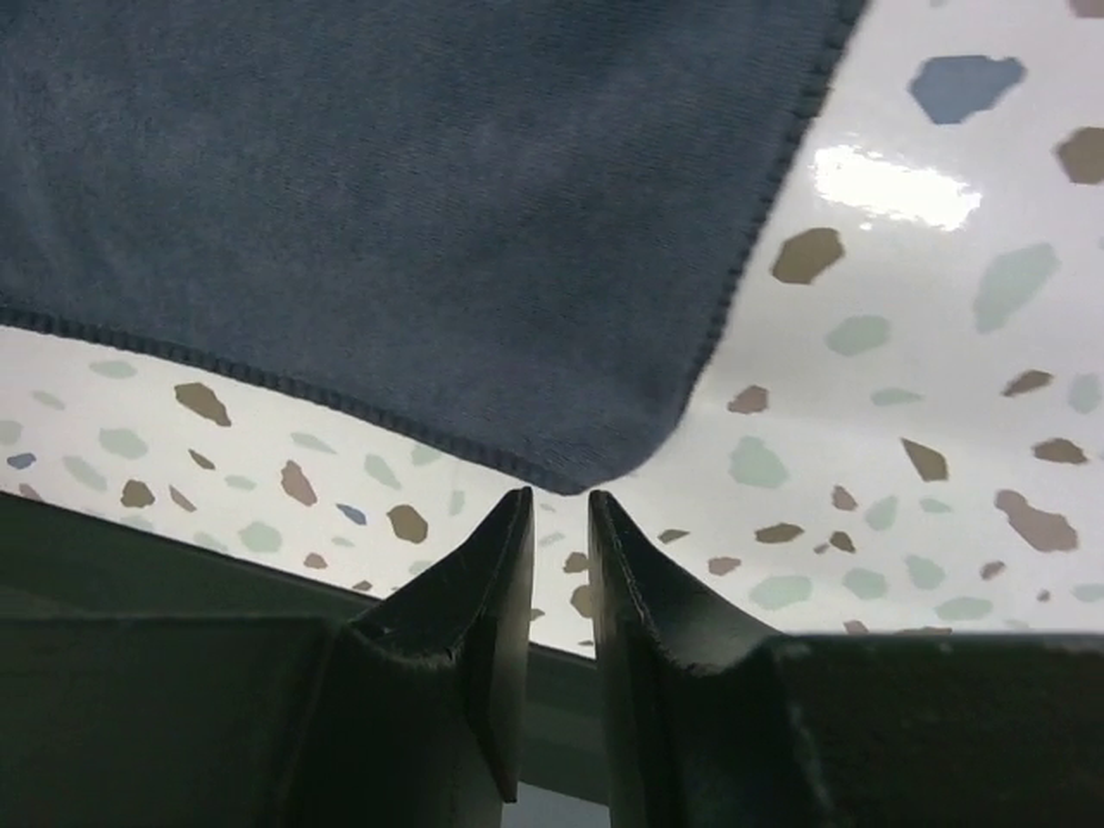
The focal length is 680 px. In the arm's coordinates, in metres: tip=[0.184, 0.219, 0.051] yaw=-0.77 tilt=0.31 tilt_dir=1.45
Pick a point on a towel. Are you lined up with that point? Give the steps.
Towel: pixel (457, 223)
Spot straight below the gripper: (593, 393)
Offset right in the image ~ -0.034 m
Offset up in the image ~ 0.046 m
Image right, in the arm's axes = (cos(yaw), sin(yaw)) = (cos(-0.77), sin(-0.77)) = (0.718, -0.696)
Image up, in the arm's axes = (-sin(yaw), cos(yaw)) = (0.696, 0.718)
Move = offset right * image right + offset up * image up = -0.034 * (0.718, -0.696) + 0.046 * (0.696, 0.718) = (0.008, 0.057) m
Goal = tip + move = (0.184, 0.219) + (0.008, 0.057) = (0.192, 0.276) m
Length of the move = sqrt(0.008**2 + 0.057**2) = 0.058 m
Lined up (within 0.02 m)? 0.058 >= 0.02, so no
